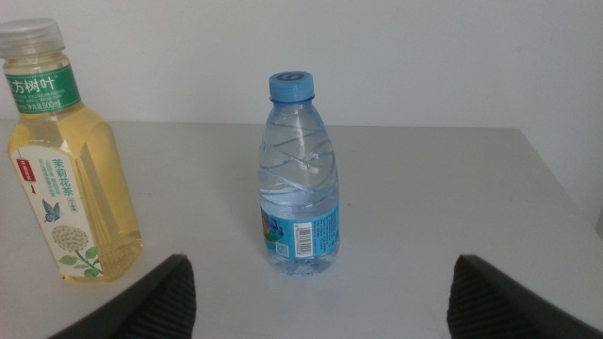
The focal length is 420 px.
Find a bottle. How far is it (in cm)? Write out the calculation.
Location: (298, 180)
Edge pixels: (293, 71), (302, 274)
Apparent span = √((302 − 293)² + (274 − 71)²) = 203 px
True span ≈ 16.4 cm
Distance = focal length × true span ÷ apparent span = 420 × 16.4 ÷ 203 = 33.9 cm
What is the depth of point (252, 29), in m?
0.588
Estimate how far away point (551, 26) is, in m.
0.544
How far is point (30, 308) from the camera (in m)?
0.339
